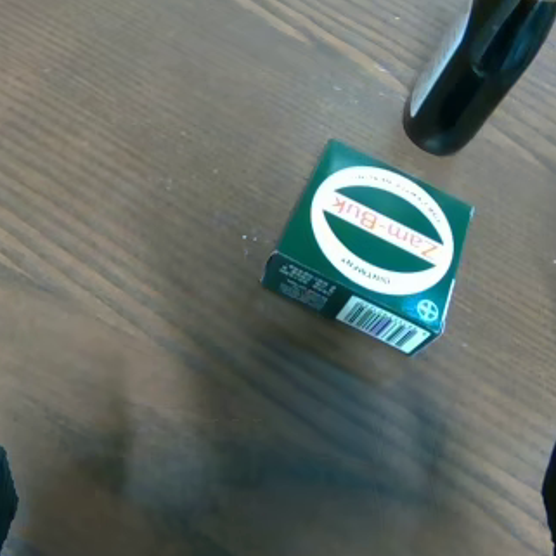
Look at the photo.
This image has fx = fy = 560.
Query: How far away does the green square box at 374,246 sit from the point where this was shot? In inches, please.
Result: 8.0 inches.
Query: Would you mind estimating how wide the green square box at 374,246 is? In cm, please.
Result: 6.3 centimeters.
